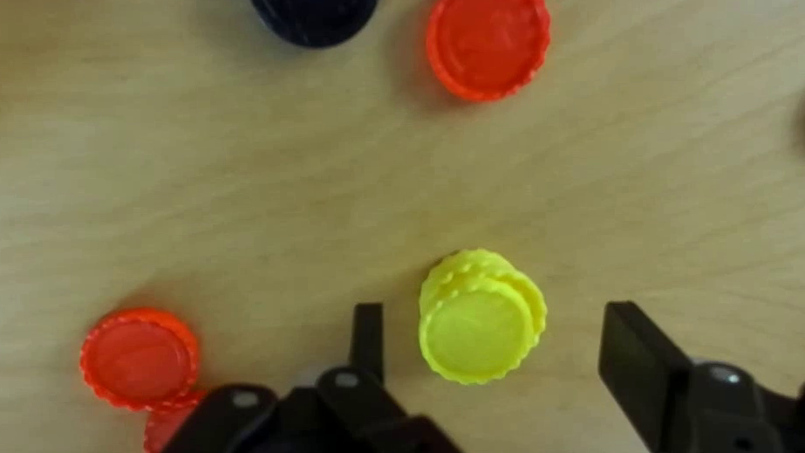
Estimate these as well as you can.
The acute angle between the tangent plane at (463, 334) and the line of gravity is 84°.
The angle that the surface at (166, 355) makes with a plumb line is 89°.
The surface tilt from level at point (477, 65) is 4°.
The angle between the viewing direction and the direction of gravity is 24°.
